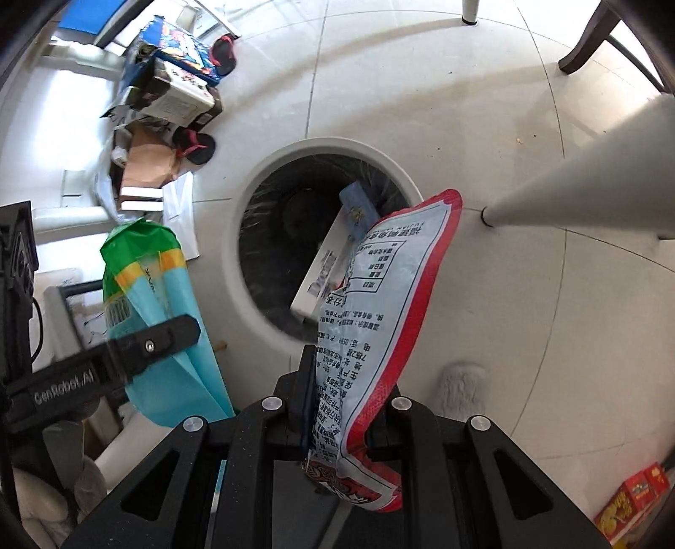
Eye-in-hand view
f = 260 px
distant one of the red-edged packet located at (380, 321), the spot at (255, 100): the spot at (255, 100)
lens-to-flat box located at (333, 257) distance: 33.9 cm
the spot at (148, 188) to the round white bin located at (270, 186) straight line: 59.8 cm
